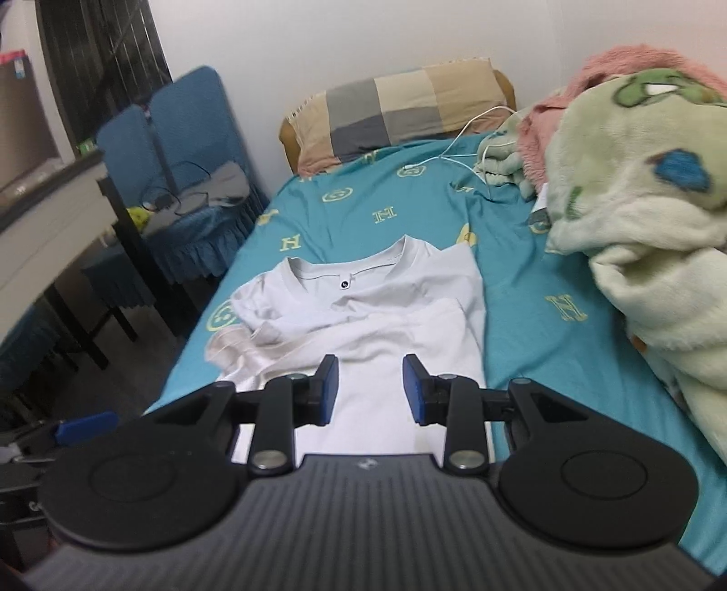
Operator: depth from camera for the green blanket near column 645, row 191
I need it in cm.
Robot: Roughly 21.1 centimeters from the viewpoint.
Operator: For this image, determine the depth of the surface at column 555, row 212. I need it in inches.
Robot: About 15.0 inches.
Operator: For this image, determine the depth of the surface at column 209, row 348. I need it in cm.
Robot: I'd estimate 37.6 centimeters.
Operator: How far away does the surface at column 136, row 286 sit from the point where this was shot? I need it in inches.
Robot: Depth: 42.0 inches.
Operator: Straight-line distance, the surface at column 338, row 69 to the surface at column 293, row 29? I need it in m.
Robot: I'd say 0.250 meters.
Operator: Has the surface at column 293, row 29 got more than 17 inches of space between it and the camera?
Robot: yes
